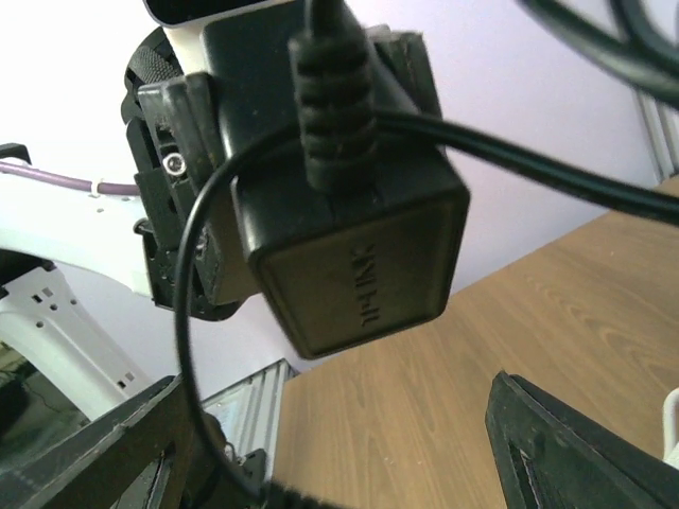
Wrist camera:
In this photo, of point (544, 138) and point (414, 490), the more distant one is point (544, 138).
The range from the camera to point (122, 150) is sixty centimetres.
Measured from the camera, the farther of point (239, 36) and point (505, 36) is point (505, 36).
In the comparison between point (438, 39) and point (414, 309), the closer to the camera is point (414, 309).
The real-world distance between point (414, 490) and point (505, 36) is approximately sixty-one centimetres.
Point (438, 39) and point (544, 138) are twenty-three centimetres apart.
